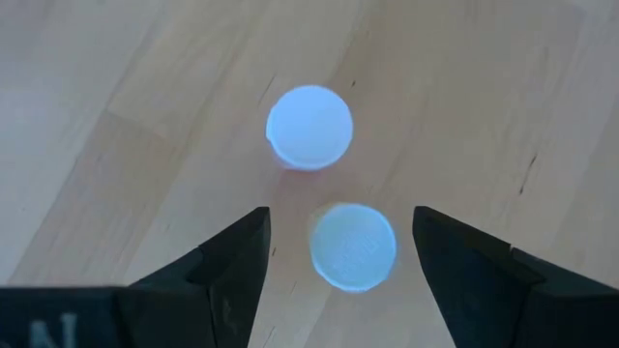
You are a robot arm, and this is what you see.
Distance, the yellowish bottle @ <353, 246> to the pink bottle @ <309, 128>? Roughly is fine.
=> Roughly 0.04 meters.
